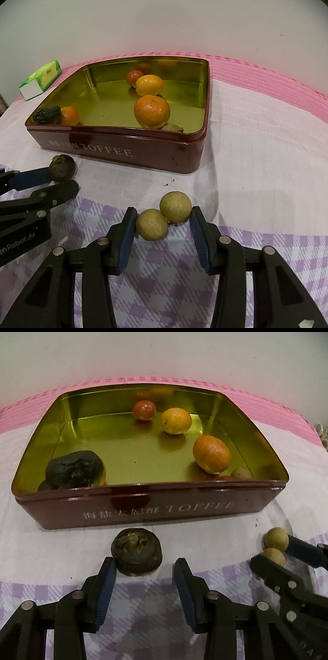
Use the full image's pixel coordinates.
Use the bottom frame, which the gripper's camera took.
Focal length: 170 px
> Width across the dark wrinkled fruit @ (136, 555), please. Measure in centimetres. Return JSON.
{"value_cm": 3.4}
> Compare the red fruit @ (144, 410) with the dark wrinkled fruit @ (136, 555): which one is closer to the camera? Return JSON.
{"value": "dark wrinkled fruit"}
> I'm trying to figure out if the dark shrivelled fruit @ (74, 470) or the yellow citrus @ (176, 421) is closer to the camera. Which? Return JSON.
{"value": "dark shrivelled fruit"}
